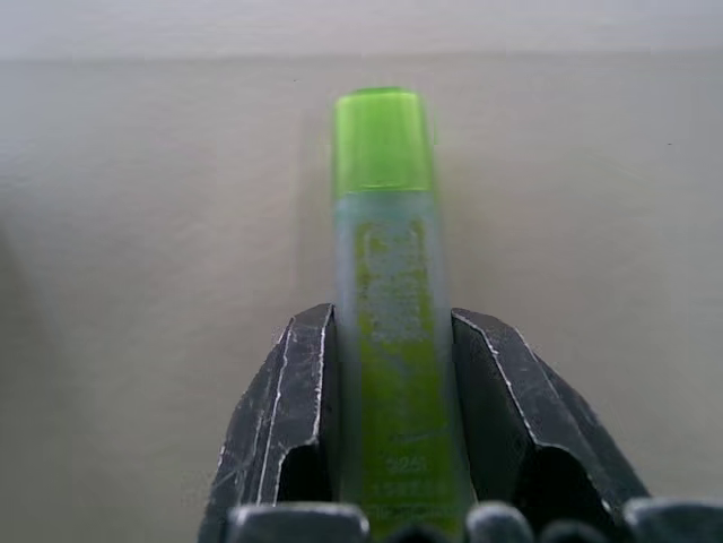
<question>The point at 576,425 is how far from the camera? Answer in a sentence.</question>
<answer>From where the picture was taken, the point at 576,425 is about 0.06m away.</answer>
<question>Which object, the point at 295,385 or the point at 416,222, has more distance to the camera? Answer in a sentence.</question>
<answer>Of the two, the point at 295,385 and the point at 416,222, the farther is the point at 416,222.</answer>
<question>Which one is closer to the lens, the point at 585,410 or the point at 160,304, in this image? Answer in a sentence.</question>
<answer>For the point at 585,410 versus the point at 160,304, closer to the camera is the point at 585,410.</answer>
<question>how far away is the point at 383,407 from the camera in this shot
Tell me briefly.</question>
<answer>The depth at the point at 383,407 is 0.08m.</answer>
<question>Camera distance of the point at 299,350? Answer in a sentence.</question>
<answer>Relative to the camera, the point at 299,350 sits at a depth of 0.07m.</answer>
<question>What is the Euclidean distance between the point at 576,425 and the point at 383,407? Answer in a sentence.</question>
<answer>Measured in 3D, the distance from the point at 576,425 to the point at 383,407 is 0.03m.</answer>
